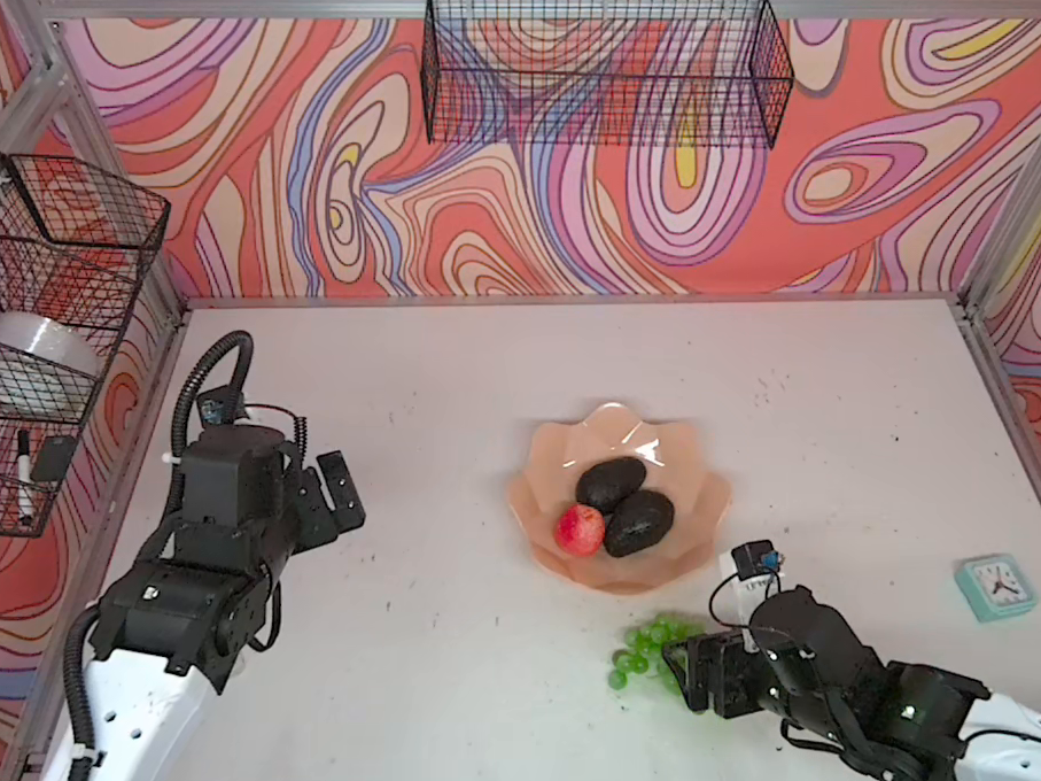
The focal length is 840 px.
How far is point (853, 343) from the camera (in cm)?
121.6
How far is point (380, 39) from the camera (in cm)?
97.9
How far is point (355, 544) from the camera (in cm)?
98.4
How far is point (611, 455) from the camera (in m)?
1.028
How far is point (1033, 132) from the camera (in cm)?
108.0
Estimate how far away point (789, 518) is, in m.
1.006
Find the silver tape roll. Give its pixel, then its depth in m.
(48, 335), 0.749 m
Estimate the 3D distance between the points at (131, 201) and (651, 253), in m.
0.688
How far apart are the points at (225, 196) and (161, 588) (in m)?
0.747
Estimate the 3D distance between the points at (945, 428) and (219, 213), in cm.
101.2
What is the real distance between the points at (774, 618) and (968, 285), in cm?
84.1
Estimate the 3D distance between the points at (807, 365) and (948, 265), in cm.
29.3
